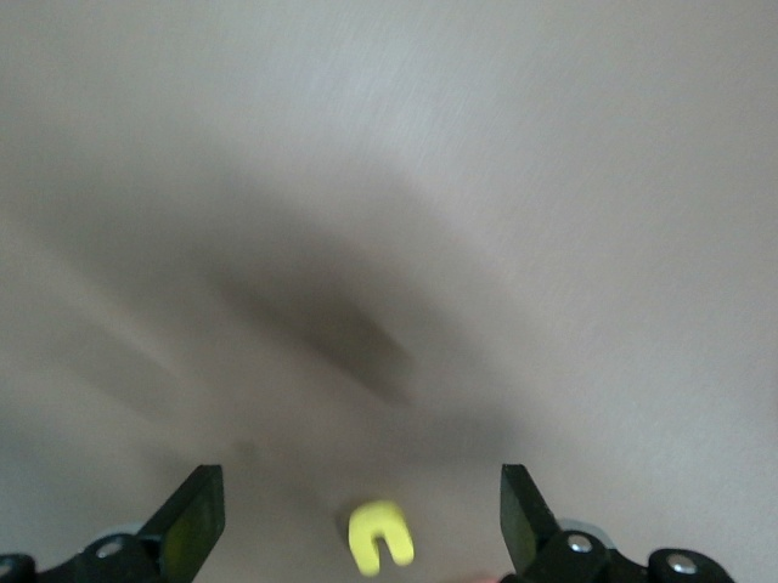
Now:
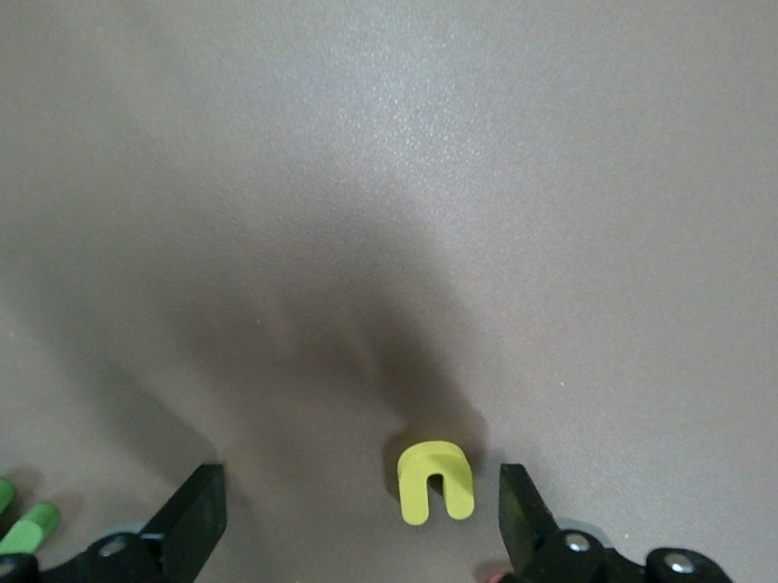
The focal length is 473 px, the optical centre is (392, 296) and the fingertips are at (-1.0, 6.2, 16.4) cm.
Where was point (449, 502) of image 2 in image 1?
[393, 553]
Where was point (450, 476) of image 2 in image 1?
[392, 534]
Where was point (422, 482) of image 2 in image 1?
[365, 539]
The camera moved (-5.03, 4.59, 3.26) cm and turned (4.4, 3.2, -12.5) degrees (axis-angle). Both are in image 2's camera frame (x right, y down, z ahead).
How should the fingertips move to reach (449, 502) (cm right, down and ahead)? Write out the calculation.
Same point in image 1: (393, 553)
Lens distortion: small
Without the rotation = (393, 553) rotated by (-4.4, -3.2, 12.5) degrees = (304, 594)
Parallax in x = 304 - 449 = -145 px
Pixels from centre = 304 - 392 = -88 px
Depth = (focal length · move right - pixels from centre · move ahead) / parallax = (473 · (-5.03) - (-88) · 3.26) / (-145) = (-2379.19 - (-286.88)) / (-145) = -2092.31 / (-145) = 14.4 cm
Right of the camera = (x - centre x) · depth / focal length = (449 - 392) · 14.4 / 473 = 1.7 cm
Down from the camera = (y - centre y) · depth / focal length = (502 - 296) · 14.4 / 473 = 6.3 cm
From the fingertips = (right, down, depth) - fingertips = (1.7, 6.3, 14.4) - (-1.0, 6.2, 16.4) = (2.7, 0.1, -2.0) cm
Between the fingers? maybe
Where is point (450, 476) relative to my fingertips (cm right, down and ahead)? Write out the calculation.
Same point in image 1: (392, 534)
Lens distortion: small
Without the rotation = (392, 534) rotated by (-4.4, -3.2, 12.5) degrees = (307, 573)
Parallax in x = 307 - 450 = -143 px
Pixels from centre = 307 - 392 = -85 px
Depth = (focal length · move right - pixels from centre · move ahead) / parallax = (473 · (-5.03) - (-85) · 3.26) / (-143) = (-2379.19 - (-277.1)) / (-143) = -2102.09 / (-143) = 14.7 cm
Right of the camera = (x - centre x) · depth / focal length = (450 - 392) · 14.7 / 473 = 1.8 cm
Down from the camera = (y - centre y) · depth / focal length = (476 - 296) · 14.7 / 473 = 5.6 cm
From the fingertips = (right, down, depth) - fingertips = (1.8, 5.6, 14.7) - (-1.0, 6.2, 16.4) = (2.8, -0.6, -1.7) cm
Between the fingers? maybe
